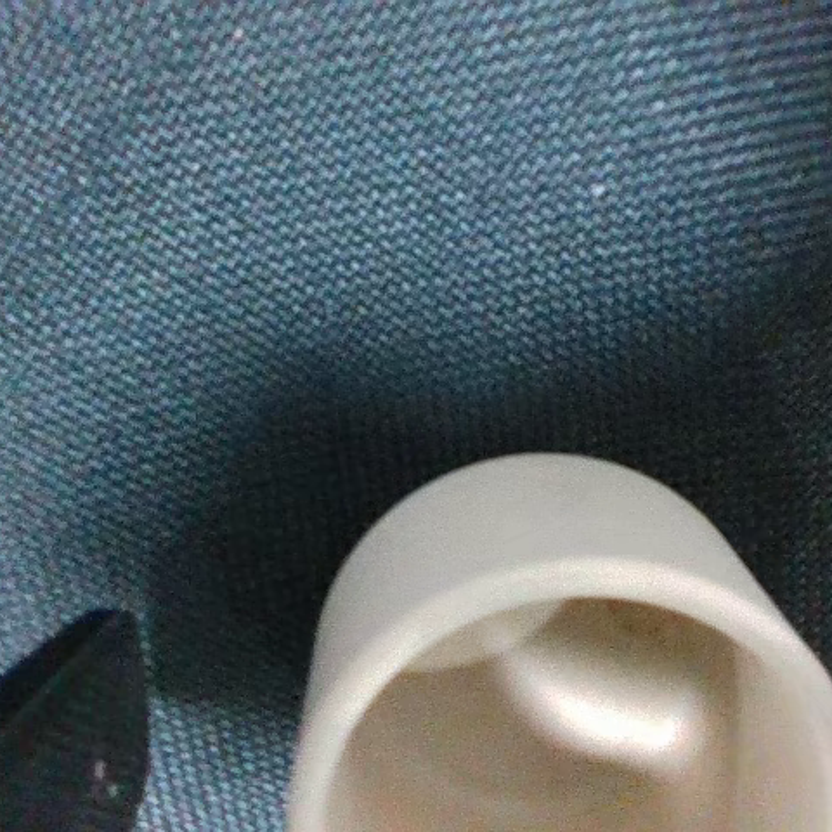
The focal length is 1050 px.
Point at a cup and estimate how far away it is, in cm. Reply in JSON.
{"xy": [467, 555], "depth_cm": 10.0}
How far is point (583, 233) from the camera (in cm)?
12.5
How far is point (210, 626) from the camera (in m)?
0.136
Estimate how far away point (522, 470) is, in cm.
11.7
